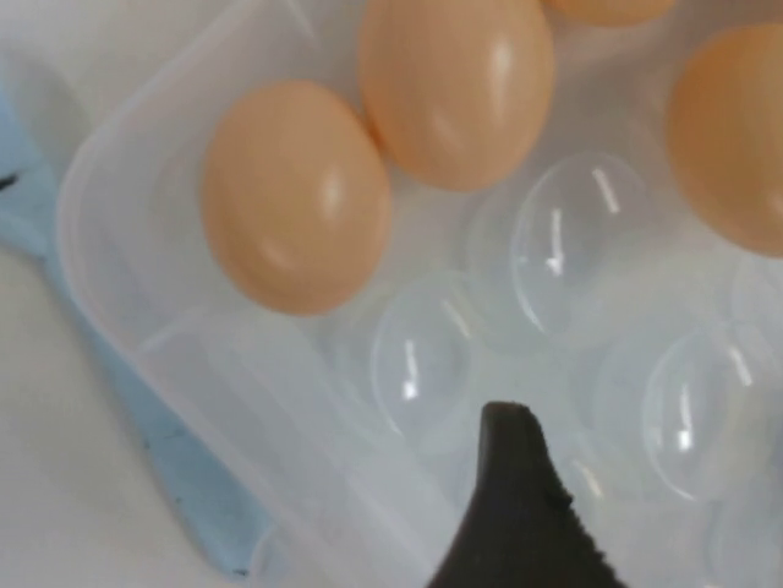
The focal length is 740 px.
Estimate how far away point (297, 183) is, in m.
0.149
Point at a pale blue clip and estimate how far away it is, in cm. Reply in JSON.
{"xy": [165, 456], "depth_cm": 21.2}
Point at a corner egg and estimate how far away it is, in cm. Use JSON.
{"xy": [295, 196], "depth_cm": 14.9}
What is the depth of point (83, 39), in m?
0.194
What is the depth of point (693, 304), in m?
0.199
